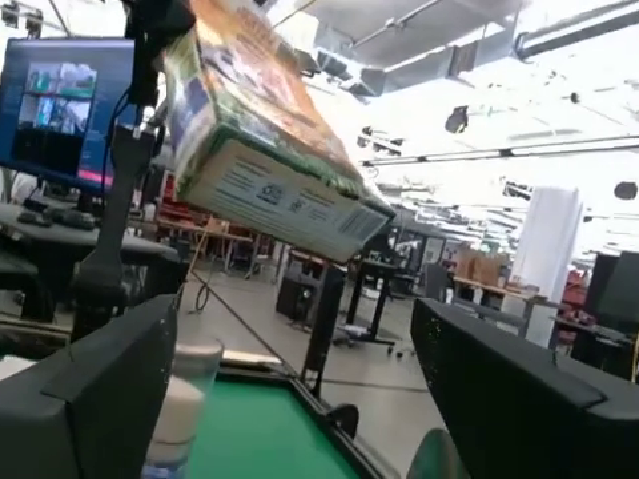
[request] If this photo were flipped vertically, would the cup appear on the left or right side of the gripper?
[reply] left
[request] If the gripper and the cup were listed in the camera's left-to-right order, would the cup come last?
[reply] no
